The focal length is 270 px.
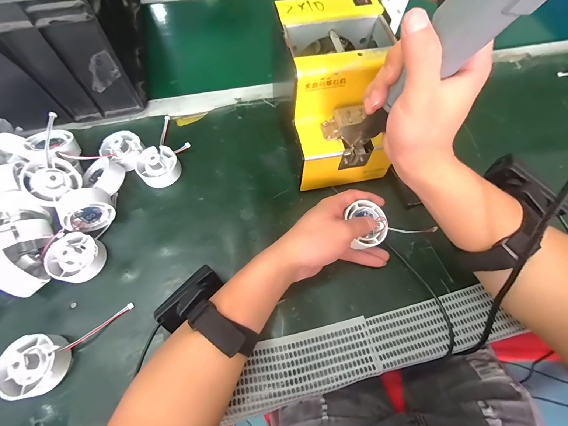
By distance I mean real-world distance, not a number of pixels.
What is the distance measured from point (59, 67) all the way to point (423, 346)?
0.549 metres

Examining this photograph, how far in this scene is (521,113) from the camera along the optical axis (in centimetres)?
46.9

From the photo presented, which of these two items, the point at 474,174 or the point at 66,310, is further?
the point at 66,310

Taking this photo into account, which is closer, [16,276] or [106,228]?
[16,276]

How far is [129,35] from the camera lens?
0.460m

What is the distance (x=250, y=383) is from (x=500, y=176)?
32.1 cm

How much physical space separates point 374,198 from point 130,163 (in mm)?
328

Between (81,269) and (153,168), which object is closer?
(81,269)

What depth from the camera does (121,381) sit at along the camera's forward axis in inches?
10.92

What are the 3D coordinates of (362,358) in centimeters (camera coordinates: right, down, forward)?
(8.2, 15.3, 29.1)

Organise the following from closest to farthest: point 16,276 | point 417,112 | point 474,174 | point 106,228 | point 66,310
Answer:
point 417,112
point 474,174
point 16,276
point 66,310
point 106,228

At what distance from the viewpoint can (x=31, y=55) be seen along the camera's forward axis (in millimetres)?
329

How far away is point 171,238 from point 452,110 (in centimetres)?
31.2

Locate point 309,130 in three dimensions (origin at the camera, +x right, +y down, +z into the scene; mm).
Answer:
(30, -98, 324)

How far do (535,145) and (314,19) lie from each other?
410mm

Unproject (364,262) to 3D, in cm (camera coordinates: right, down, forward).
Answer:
(9.5, 5.9, 32.5)

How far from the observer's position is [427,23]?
0.575ft

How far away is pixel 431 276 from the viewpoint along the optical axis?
0.333 meters

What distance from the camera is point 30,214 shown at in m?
0.327

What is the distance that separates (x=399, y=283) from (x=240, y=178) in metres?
0.242

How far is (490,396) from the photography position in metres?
0.431

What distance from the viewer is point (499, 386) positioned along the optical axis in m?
0.441

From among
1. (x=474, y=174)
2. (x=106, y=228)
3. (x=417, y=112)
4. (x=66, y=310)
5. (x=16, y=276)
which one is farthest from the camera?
(x=106, y=228)
